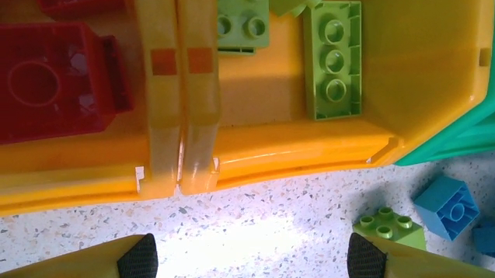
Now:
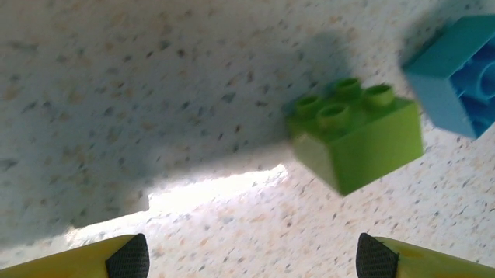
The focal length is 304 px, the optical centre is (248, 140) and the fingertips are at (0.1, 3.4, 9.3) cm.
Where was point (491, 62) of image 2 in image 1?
[457, 203]
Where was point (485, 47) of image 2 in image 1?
[453, 196]
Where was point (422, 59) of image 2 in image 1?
[421, 197]
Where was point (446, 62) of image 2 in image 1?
[434, 202]
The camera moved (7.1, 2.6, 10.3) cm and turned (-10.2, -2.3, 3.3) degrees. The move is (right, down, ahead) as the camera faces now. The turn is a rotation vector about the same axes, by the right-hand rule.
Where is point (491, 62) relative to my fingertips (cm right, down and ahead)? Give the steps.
Match in image 1: (457, 203)
Lens distortion: small
Without the rotation = (457, 203) rotated by (10.2, 2.3, -3.3) degrees = (473, 137)
Disparity in y = 137 - 62 = 75 px
Pixels from centre = 137 - 140 = -3 px
Depth = (focal length * move down - pixels from centre * move ahead) / disparity = (304 * 2.6 - (-3) * 10.3) / 75 = (790.4 - (-30.9)) / 75 = 821.3 / 75 = 11.0 cm
Right of the camera = (x - centre x) * depth / focal length = (491 - 248) * 11.0 / 304 = 8.8 cm
Down from the camera = (y - centre y) * depth / focal length = (62 - 140) * 11.0 / 304 = -2.8 cm
Offset = (right, down, depth) - fingertips = (8.8, -2.8, 11.0) - (0.1, 3.4, 9.3) = (8.7, -6.2, 1.7) cm
Between the fingers? no
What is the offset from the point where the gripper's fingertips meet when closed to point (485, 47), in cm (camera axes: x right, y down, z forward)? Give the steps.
Match in image 1: (453, 196)
Lens distortion: small
Without the rotation = (453, 196) rotated by (10.2, 2.3, -3.3) degrees = (470, 130)
Disparity in y = 130 - 47 = 83 px
Pixels from centre = 130 - 140 = -10 px
Depth = (focal length * move down - pixels from centre * move ahead) / disparity = (304 * 2.6 - (-10) * 10.3) / 83 = (790.4 - (-103)) / 83 = 893.4 / 83 = 10.8 cm
Right of the camera = (x - centre x) * depth / focal length = (485 - 248) * 10.8 / 304 = 8.4 cm
Down from the camera = (y - centre y) * depth / focal length = (47 - 140) * 10.8 / 304 = -3.3 cm
Offset = (right, down, depth) - fingertips = (8.4, -3.3, 10.8) - (0.1, 3.4, 9.3) = (8.3, -6.7, 1.5) cm
Between the fingers? no
